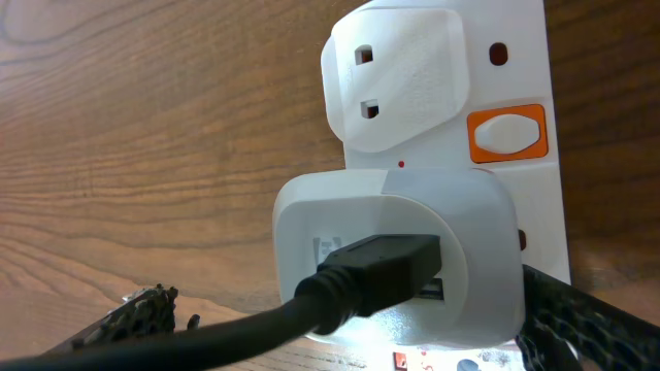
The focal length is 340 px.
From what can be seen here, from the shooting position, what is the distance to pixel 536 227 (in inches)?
3.82

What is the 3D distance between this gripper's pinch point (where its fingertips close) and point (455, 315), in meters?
0.04

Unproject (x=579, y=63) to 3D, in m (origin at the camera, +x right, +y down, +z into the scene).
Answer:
(0.081, -0.039, 0.107)

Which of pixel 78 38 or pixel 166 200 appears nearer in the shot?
pixel 166 200

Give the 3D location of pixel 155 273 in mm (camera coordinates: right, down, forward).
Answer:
(-114, 59, 220)

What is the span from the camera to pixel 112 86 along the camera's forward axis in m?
0.23

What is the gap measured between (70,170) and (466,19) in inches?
11.78

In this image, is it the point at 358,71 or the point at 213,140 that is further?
the point at 213,140

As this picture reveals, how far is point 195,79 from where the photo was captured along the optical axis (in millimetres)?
191

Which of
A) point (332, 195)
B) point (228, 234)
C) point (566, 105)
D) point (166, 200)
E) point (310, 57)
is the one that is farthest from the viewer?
point (166, 200)

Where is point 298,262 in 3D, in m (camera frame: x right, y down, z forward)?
(-0.008, 0.022, 0.096)

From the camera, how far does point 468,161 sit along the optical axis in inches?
3.96

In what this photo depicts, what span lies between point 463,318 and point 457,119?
56 mm

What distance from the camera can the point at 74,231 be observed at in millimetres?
267

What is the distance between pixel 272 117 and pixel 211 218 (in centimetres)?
7.0

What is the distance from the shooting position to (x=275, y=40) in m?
0.16

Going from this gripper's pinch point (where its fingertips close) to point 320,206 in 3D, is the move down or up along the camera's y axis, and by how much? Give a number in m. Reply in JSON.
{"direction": "up", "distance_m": 0.029}

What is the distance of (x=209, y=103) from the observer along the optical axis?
0.19m

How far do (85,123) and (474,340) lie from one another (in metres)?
0.29

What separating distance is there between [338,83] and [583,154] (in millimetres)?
83

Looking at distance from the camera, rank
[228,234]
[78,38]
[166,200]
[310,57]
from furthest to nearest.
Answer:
[78,38] → [166,200] → [228,234] → [310,57]

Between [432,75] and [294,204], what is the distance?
0.06 metres

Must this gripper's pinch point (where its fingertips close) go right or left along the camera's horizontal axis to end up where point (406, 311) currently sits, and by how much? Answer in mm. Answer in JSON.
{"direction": "right", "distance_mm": 19}

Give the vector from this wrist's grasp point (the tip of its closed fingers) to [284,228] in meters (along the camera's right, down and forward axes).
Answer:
(-0.012, -0.022, 0.003)

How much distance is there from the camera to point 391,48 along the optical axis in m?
0.11

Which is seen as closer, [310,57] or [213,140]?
[310,57]

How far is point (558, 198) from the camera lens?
97 mm
